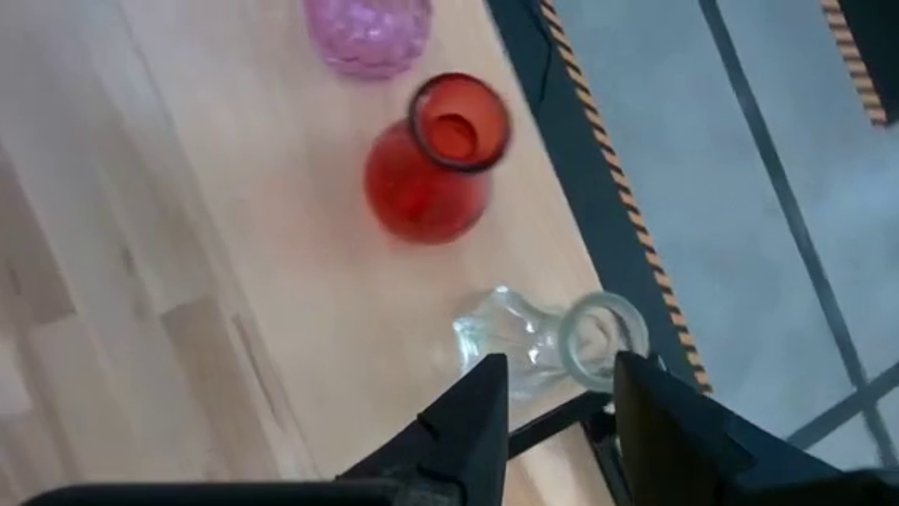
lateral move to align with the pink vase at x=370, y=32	left: 8.6 cm
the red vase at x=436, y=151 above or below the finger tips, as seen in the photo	above
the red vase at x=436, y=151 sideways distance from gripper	left: 4.2 cm
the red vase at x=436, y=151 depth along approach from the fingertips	11.5 cm
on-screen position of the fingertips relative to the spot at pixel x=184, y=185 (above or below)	below
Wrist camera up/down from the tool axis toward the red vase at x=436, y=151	up
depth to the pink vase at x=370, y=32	26.2 cm
